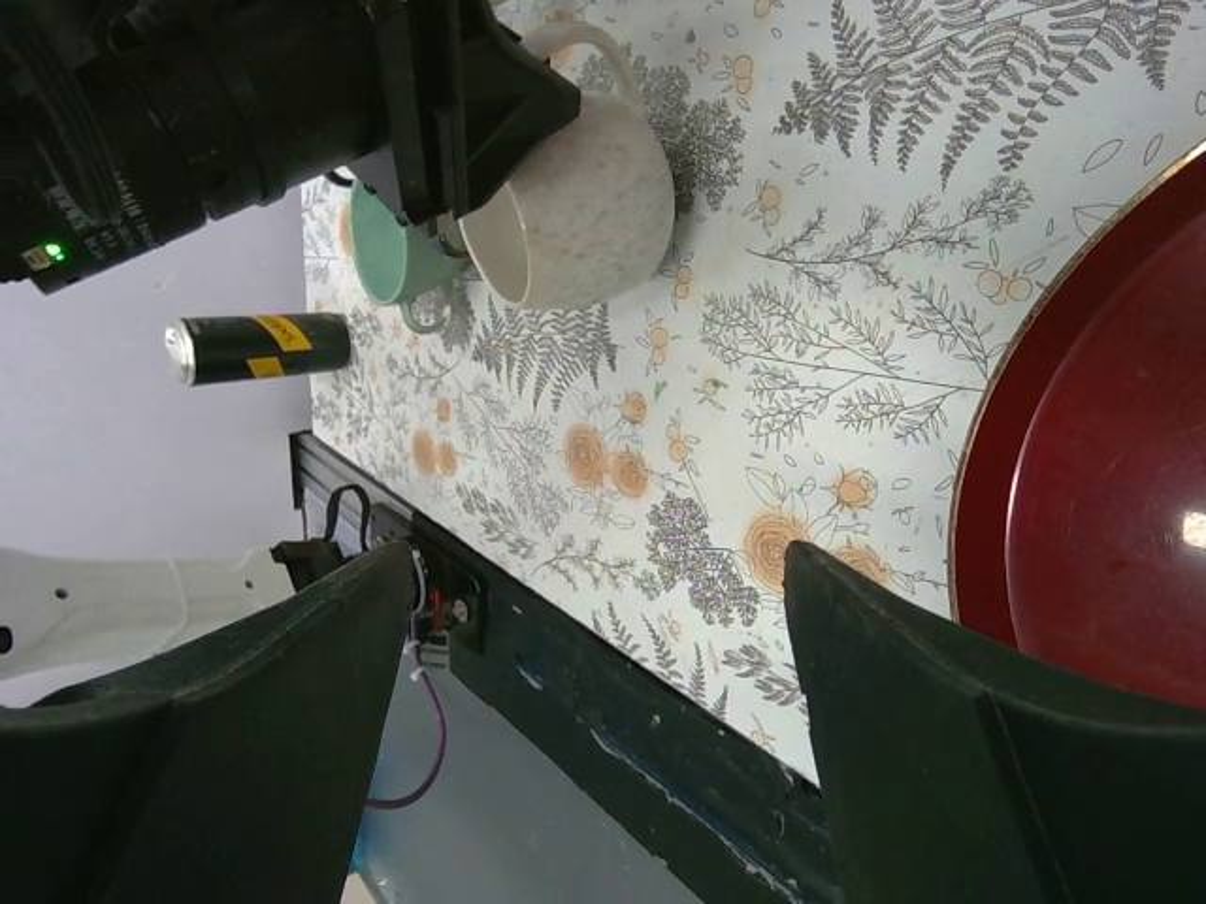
If the two objects were slid sideways until they lined up along the camera's line of sight, which would block the other from view, the metal can located at x=215, y=349 or the white speckled mug located at x=575, y=230?
the white speckled mug
Suppose the white speckled mug located at x=575, y=230 gets carried past the metal can located at x=215, y=349 to its far side. Would it go left or right across the image?
left
Suppose a cable pulls the white speckled mug located at x=575, y=230 and the metal can located at x=215, y=349 toward the lens at the same speed. Does the white speckled mug located at x=575, y=230 arrive first?
yes
